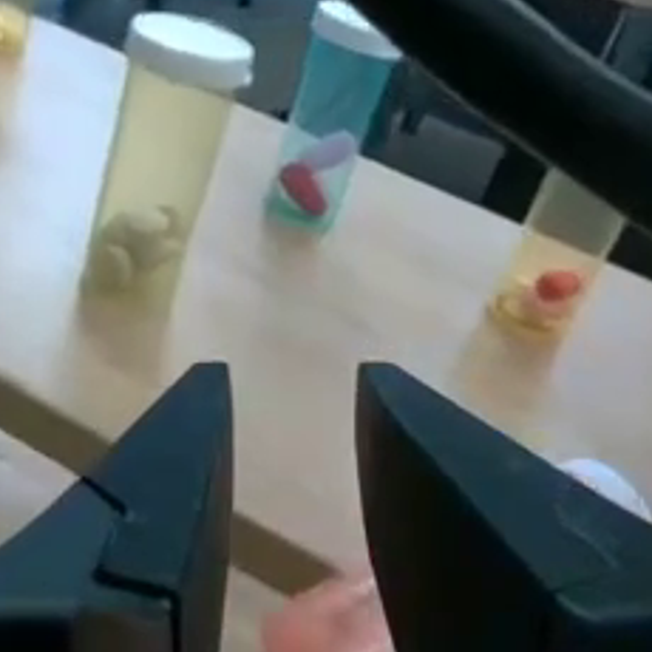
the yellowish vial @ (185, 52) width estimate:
0.9 inches.
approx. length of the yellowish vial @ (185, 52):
2.6 inches.
